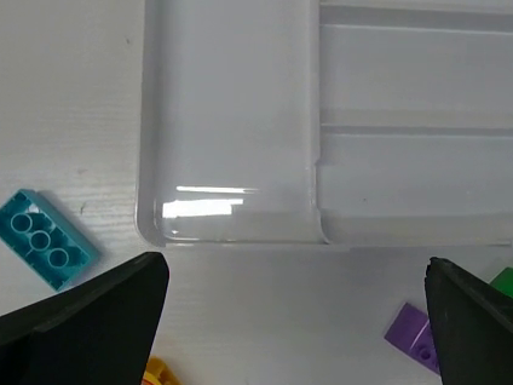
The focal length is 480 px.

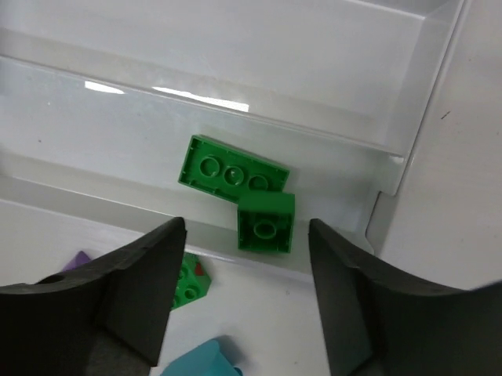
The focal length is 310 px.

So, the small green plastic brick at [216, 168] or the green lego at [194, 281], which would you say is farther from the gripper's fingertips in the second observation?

The green lego

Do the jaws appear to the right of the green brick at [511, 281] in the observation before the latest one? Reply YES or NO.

NO

